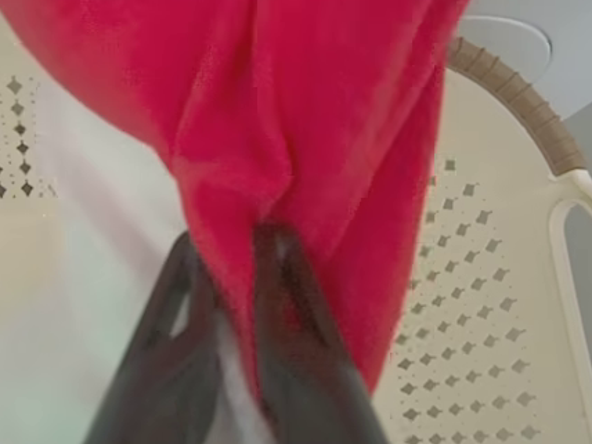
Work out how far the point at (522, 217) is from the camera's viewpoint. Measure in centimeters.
24.3 centimeters

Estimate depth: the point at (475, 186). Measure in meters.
0.259 meters

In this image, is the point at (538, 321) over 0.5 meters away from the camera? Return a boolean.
false

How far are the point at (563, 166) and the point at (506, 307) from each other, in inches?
2.2 inches

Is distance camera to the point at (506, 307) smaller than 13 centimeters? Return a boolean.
false

